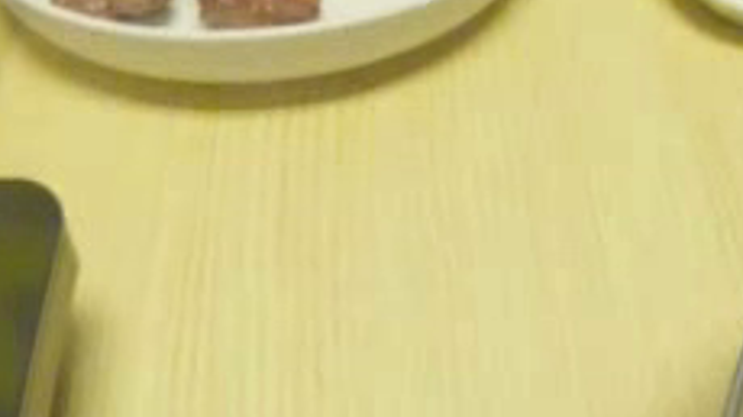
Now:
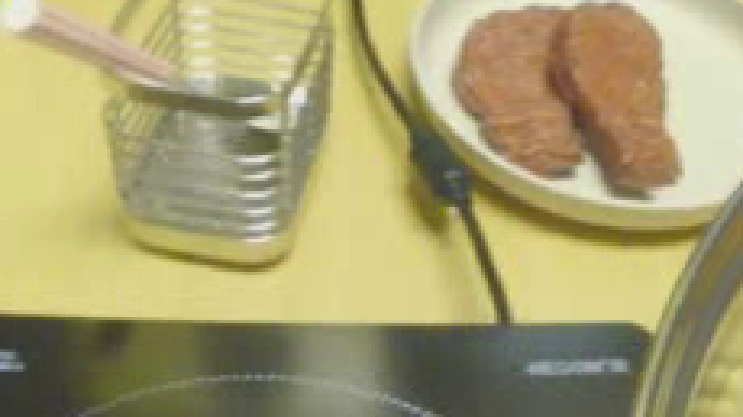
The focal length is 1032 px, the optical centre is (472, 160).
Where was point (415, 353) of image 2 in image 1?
out of view
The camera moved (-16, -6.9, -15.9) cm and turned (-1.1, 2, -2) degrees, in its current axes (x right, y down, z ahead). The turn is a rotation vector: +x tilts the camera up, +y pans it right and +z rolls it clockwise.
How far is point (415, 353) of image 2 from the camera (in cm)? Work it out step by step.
Match in image 1: out of view, so can't triangulate
Depth ≈ 34.1 cm
